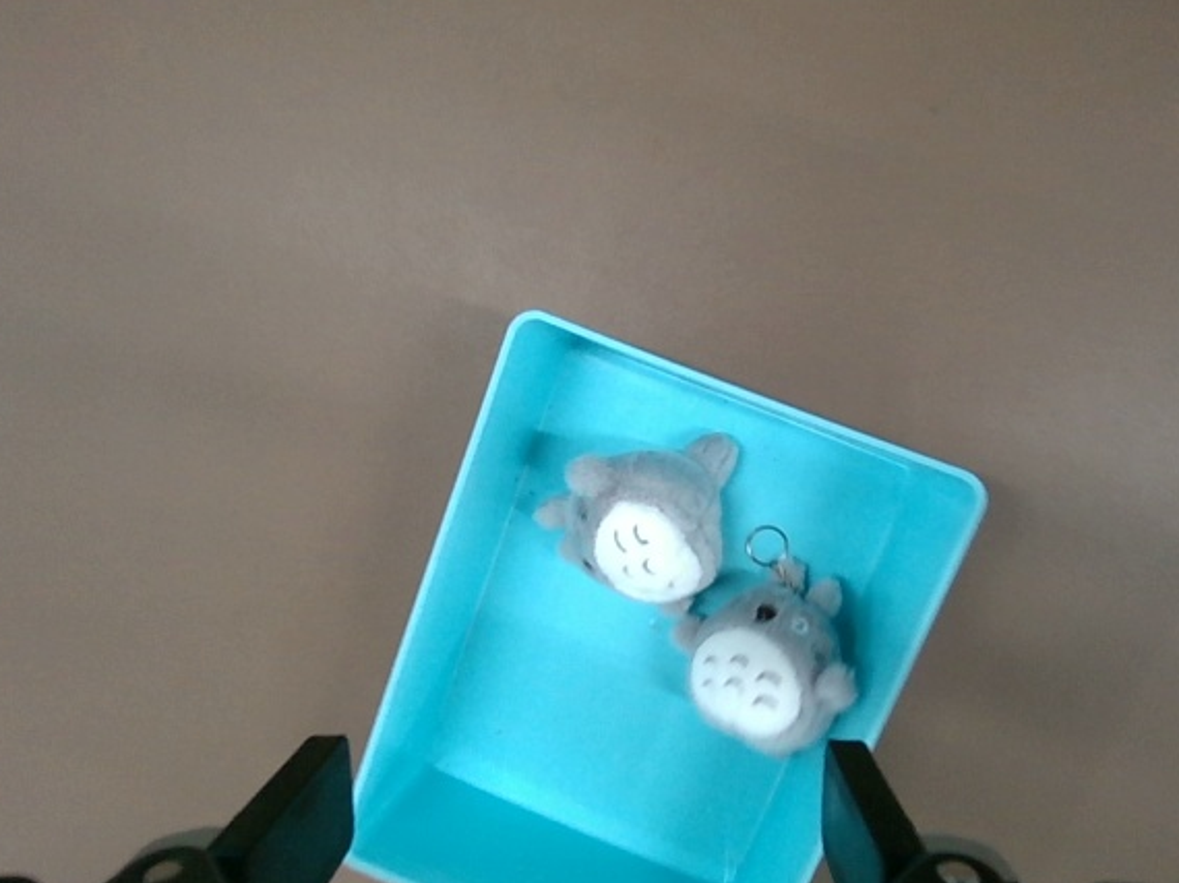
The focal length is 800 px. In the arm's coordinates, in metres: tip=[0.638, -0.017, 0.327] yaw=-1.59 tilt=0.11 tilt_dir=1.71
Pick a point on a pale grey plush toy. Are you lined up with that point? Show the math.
Pale grey plush toy: at (638, 515)
Going straight down, the gripper lands at: (672, 546)
Error right in the image ≈ -0.017 m
Error up in the image ≈ 0.018 m
Image right, in the arm's axes = (cos(yaw), sin(yaw)) = (cos(-1.59), sin(-1.59)) = (-0.019, -1.000)
Image up, in the arm's axes = (-sin(yaw), cos(yaw)) = (1.000, -0.019)
Move = error right × image right + error up × image up = -0.017 × (-0.019, -1.000) + 0.018 × (1.000, -0.019) = (0.018, 0.017) m
New position = tip + move = (0.638, -0.017) + (0.018, 0.017) = (0.656, 0.000) m
Distance to move = √(0.018² + 0.017²) = 0.025 m
Lined up (within 0.02 m)? 0.025 ≥ 0.02, so no
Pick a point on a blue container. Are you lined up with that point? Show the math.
Blue container: at (545, 793)
Going straight down, the gripper lands at: (672, 546)
Error right in the image ≈ -0.093 m
Error up in the image ≈ -0.182 m
Image right, in the arm's axes = (cos(yaw), sin(yaw)) = (cos(-1.59), sin(-1.59)) = (-0.019, -1.000)
Image up, in the arm's axes = (-sin(yaw), cos(yaw)) = (1.000, -0.019)
Move = error right × image right + error up × image up = -0.093 × (-0.019, -1.000) + (-0.182) × (1.000, -0.019) = (-0.180, 0.096) m
New position = tip + move = (0.638, -0.017) + (-0.180, 0.096) = (0.458, 0.079) m
Distance to move = √((-0.180)² + 0.096²) = 0.204 m
Lined up (within 0.02 m)? 0.204 ≥ 0.02, so no
